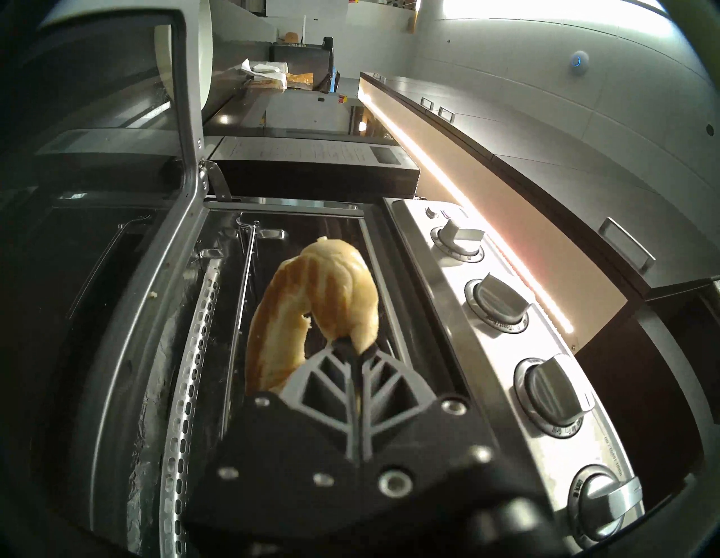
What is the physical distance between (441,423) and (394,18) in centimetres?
583.0

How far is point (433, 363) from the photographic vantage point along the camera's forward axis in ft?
0.548

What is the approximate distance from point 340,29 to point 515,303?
5.383 meters

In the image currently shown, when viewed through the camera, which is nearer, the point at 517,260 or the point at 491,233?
the point at 517,260

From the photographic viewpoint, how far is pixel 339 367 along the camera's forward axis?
0.097 m

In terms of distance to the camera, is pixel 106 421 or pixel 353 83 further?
pixel 353 83

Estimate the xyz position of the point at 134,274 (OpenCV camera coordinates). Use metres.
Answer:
(-0.135, 0.002, 0.149)

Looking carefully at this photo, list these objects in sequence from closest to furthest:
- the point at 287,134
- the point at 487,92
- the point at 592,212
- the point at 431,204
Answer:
1. the point at 431,204
2. the point at 287,134
3. the point at 592,212
4. the point at 487,92

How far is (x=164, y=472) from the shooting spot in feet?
0.487

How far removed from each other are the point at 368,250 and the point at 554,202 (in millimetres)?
435

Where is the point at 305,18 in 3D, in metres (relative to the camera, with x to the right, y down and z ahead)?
(-0.798, -3.959, 3.642)

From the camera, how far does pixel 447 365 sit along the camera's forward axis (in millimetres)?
163

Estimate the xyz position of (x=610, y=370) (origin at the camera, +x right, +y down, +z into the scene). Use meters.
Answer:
(0.396, 0.154, 0.355)

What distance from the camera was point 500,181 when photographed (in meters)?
0.615

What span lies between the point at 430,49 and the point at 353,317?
5215mm

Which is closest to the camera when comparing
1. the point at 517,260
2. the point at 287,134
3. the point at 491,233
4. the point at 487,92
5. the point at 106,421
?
the point at 106,421

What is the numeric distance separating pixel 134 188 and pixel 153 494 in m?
0.248

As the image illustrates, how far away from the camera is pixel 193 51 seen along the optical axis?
167mm

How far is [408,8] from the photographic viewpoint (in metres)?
3.958

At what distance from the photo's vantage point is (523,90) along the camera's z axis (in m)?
2.222

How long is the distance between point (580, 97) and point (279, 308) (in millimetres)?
2660

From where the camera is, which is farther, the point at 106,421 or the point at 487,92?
the point at 487,92

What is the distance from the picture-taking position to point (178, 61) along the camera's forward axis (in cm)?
15.9
